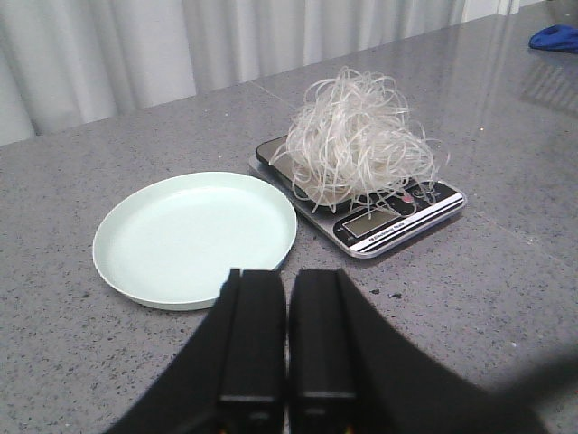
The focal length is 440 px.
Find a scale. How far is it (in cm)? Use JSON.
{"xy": [364, 234], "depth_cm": 39.2}
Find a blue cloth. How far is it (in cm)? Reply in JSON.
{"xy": [556, 38], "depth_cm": 83.7}
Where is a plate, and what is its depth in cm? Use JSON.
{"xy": [167, 246], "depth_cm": 41.4}
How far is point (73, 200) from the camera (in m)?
0.487
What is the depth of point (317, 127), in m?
0.424
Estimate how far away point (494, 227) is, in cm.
42.8
